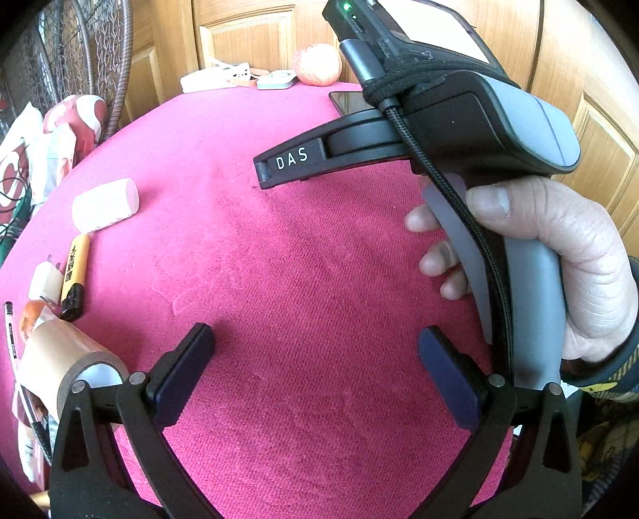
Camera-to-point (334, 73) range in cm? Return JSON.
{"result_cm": 31.6}
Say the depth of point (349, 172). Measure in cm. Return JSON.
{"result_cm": 18.9}
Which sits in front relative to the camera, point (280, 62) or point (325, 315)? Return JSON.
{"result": "point (325, 315)"}
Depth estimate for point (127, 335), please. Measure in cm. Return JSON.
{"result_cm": 10.6}
